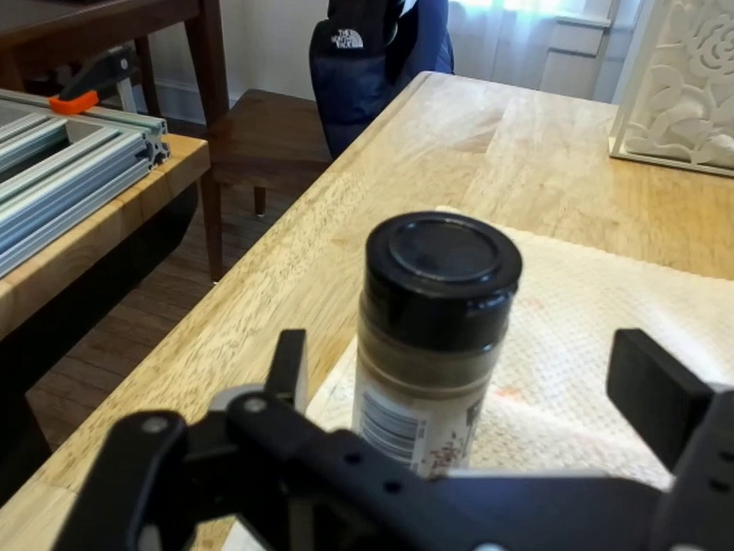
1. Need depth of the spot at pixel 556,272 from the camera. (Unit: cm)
It's roughly 32.5 cm from the lens.
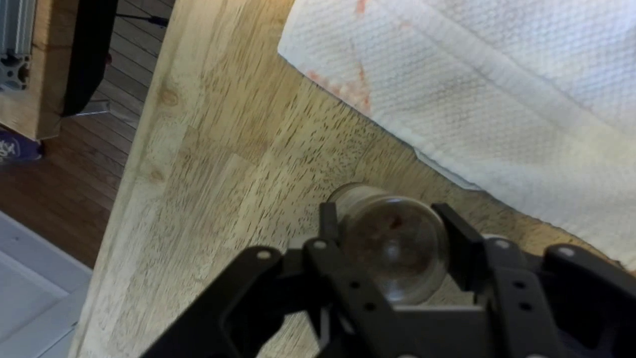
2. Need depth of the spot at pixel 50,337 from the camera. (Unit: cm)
It's roughly 142.5 cm from the lens.
